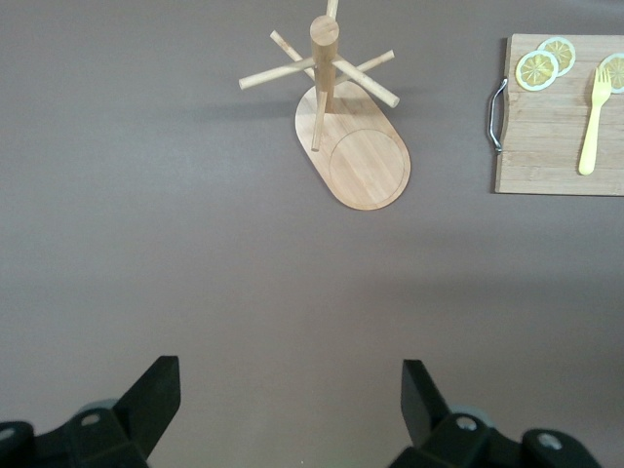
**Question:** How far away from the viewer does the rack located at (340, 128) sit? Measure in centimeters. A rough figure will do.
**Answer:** 60 cm.

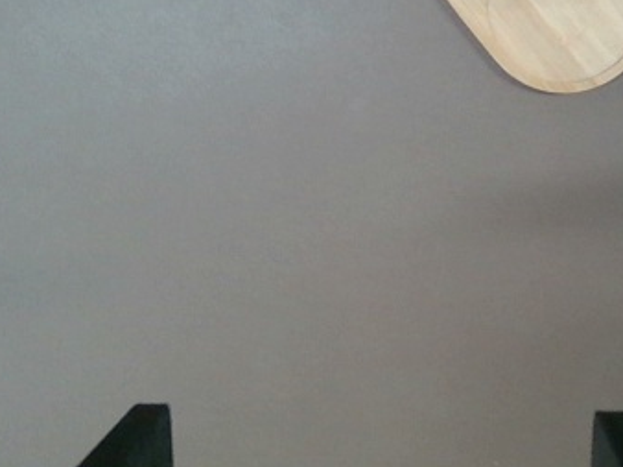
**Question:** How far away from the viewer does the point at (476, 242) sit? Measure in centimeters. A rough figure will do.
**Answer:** 58 cm.

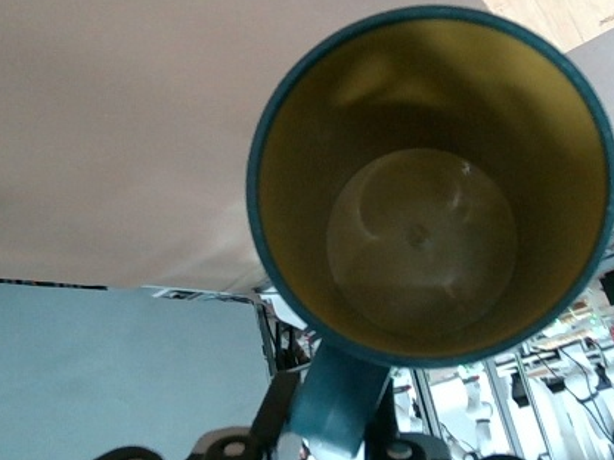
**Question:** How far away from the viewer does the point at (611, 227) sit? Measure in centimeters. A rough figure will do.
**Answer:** 11 cm.

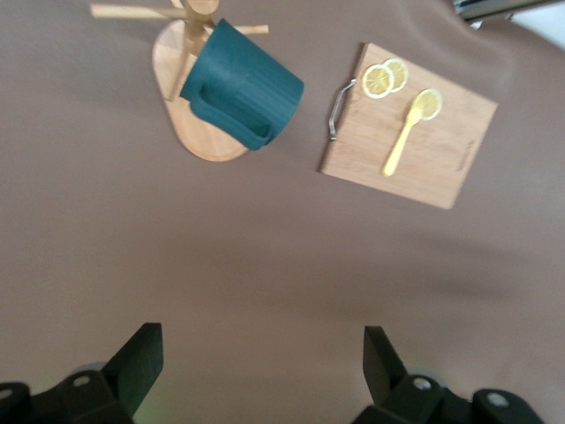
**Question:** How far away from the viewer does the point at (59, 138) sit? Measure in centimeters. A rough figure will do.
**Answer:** 51 cm.

